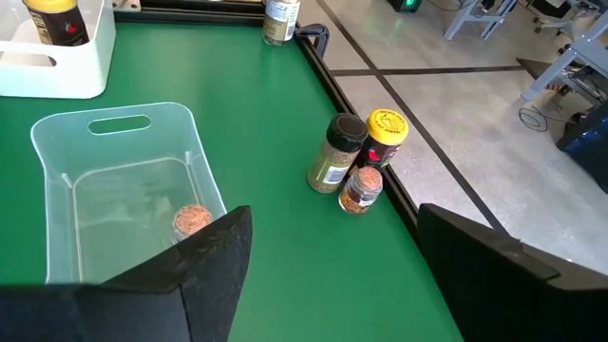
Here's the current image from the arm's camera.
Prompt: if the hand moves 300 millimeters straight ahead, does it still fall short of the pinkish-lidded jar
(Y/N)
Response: N.

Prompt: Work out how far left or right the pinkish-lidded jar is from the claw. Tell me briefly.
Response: From here, 112 millimeters to the left.

